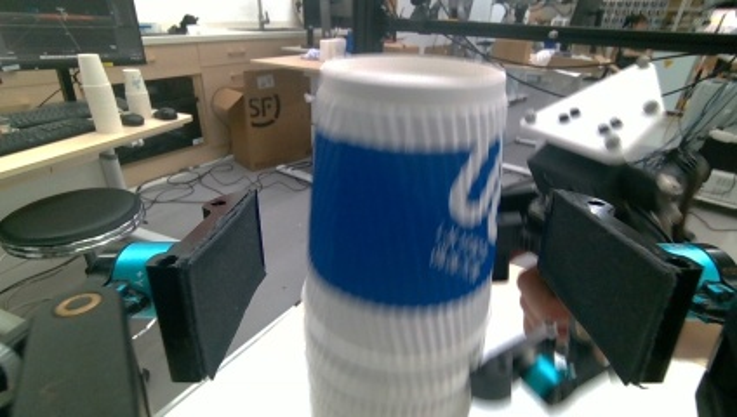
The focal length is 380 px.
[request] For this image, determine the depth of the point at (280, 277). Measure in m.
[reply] Roughly 1.68 meters
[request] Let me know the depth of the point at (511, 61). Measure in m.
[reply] Roughly 2.44 meters
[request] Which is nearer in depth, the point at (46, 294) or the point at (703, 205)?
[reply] The point at (46, 294)
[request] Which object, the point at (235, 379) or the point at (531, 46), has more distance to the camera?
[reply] The point at (531, 46)
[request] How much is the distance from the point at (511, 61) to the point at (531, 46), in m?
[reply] Roughly 0.15 meters
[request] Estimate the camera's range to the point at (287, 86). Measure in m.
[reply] Roughly 2.52 meters
